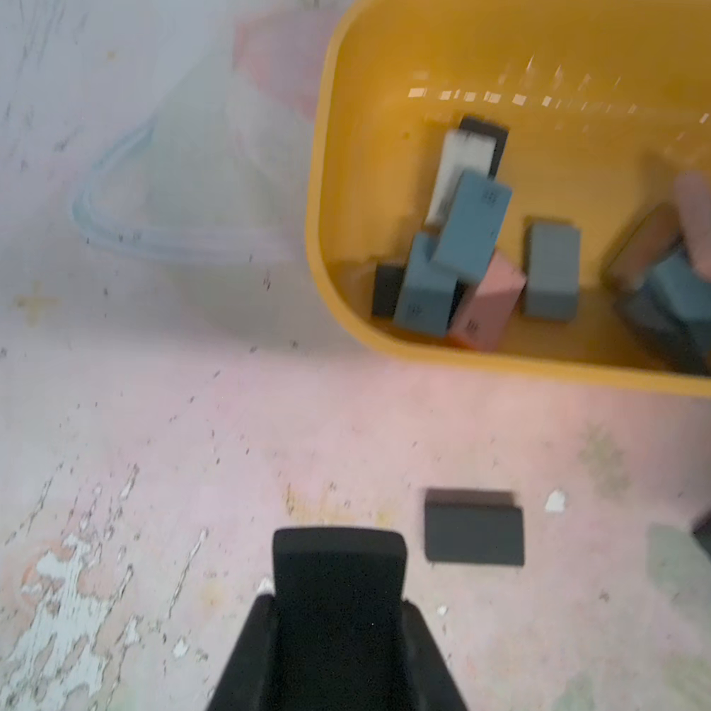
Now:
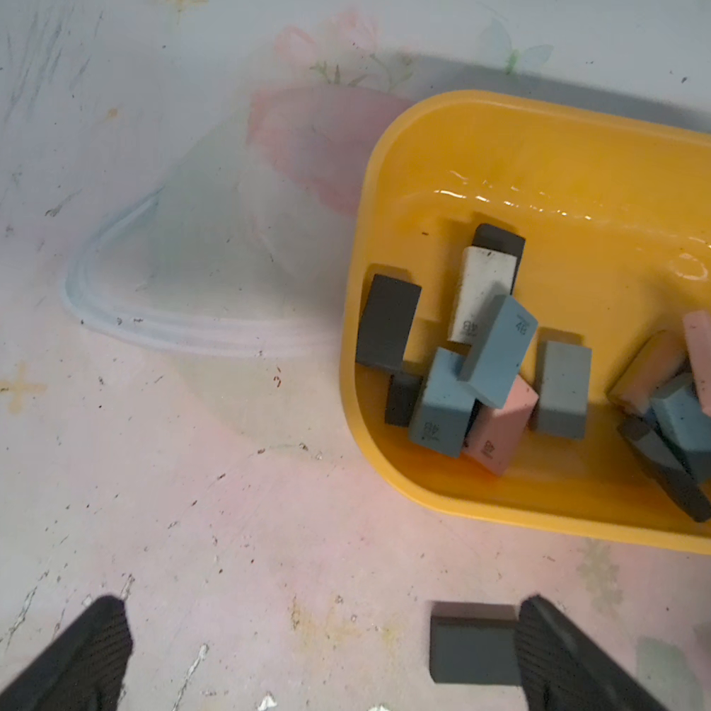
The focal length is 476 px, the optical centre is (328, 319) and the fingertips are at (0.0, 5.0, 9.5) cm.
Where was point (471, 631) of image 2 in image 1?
[465, 511]
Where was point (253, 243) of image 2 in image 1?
[240, 158]
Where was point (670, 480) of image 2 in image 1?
[665, 345]
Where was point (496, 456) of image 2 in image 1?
[481, 335]
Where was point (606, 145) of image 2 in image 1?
[575, 8]
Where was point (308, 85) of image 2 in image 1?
[289, 10]
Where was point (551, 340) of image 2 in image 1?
[536, 224]
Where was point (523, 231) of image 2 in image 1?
[506, 123]
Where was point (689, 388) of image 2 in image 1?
[681, 250]
